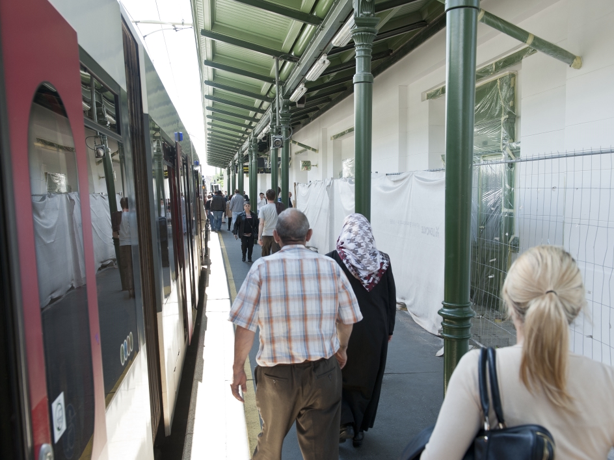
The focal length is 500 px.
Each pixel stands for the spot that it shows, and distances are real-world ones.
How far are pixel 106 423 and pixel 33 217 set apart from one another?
0.95 metres

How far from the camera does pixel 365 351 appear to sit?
12.0 feet

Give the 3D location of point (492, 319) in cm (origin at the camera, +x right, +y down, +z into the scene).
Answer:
(204, 98, 555)

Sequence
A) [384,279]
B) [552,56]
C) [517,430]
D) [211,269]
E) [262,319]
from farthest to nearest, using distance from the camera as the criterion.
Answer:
[211,269], [552,56], [384,279], [262,319], [517,430]

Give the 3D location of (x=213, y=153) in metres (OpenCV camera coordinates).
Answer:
(-8.52, -6.98, 45.00)

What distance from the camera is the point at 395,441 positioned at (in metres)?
3.84

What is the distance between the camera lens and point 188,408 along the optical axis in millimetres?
4445

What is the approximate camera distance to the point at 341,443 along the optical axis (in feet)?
12.5

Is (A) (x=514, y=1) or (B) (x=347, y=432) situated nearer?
(B) (x=347, y=432)

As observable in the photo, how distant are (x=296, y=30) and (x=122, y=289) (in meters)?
8.29

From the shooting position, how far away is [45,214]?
4.38 ft

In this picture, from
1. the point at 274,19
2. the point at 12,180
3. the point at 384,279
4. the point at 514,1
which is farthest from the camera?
the point at 274,19

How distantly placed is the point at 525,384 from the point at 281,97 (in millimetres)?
11352

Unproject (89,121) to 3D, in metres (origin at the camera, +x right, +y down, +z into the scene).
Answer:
(-0.83, -0.42, 1.89)

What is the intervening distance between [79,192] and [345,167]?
606 inches

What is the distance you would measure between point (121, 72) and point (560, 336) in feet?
7.65

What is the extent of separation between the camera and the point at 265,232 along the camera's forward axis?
10457 mm

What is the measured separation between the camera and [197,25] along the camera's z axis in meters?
9.42

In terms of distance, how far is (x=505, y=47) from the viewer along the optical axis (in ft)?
23.1

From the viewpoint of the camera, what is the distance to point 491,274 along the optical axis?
18.5ft

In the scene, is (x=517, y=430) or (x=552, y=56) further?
(x=552, y=56)

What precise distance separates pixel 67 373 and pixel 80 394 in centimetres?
16
